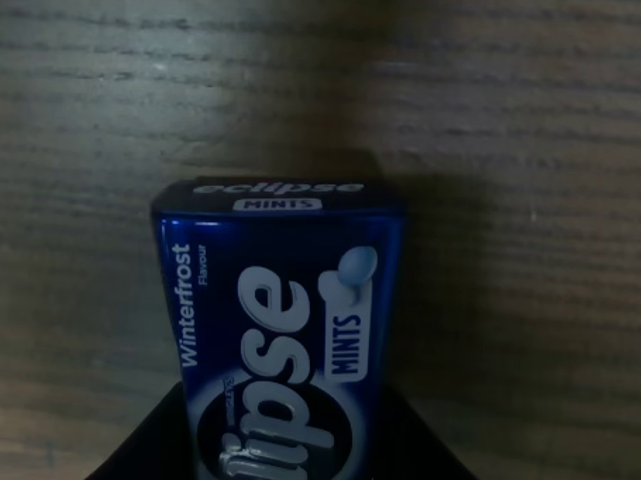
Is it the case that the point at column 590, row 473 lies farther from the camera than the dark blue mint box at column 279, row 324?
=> yes
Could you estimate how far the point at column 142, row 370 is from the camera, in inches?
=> 4.0 in
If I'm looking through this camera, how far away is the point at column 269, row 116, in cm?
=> 8.5 cm
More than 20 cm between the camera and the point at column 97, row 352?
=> no
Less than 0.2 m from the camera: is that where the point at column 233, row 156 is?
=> yes
